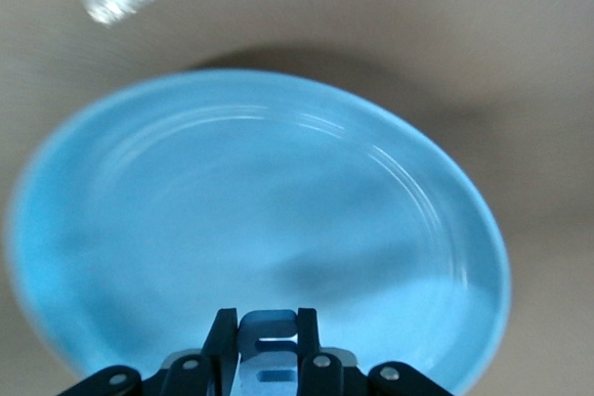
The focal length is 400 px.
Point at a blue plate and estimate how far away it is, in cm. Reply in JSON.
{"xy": [115, 238], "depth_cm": 17.5}
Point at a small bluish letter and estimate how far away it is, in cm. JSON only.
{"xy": [268, 339], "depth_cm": 14.6}
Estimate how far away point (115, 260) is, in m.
0.18
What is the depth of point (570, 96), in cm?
13.9
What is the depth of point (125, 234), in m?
0.17
